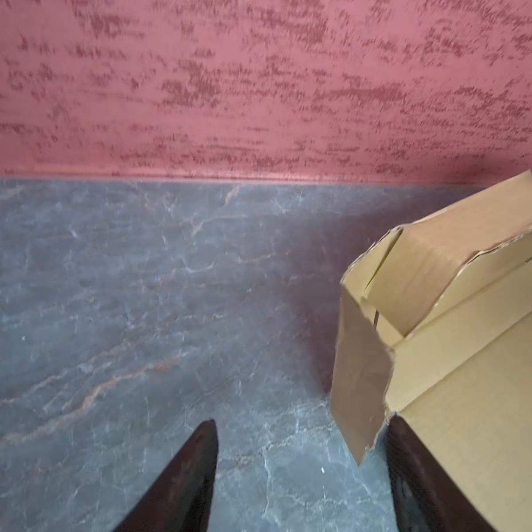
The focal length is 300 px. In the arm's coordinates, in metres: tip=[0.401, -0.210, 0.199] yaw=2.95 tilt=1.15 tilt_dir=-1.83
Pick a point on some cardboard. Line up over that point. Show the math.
Cardboard: at (525, 391)
Going straight down, the gripper lands at: (267, 487)
Error right in the image ≈ 0.264 m
Error up in the image ≈ 0.079 m
Image right, in the arm's axes = (cos(yaw), sin(yaw)) = (cos(2.95), sin(2.95)) = (-0.982, 0.190)
Image up, in the arm's axes = (-sin(yaw), cos(yaw)) = (-0.190, -0.982)
Move = error right × image right + error up × image up = 0.264 × (-0.982, 0.190) + 0.079 × (-0.190, -0.982) = (-0.274, -0.027) m
Goal = tip + move = (0.401, -0.210) + (-0.274, -0.027) = (0.127, -0.237) m
Length of the move = √((-0.274)² + (-0.027)²) = 0.275 m
Lined up before the move (within 0.02 m)? 0.275 ≥ 0.02, so no
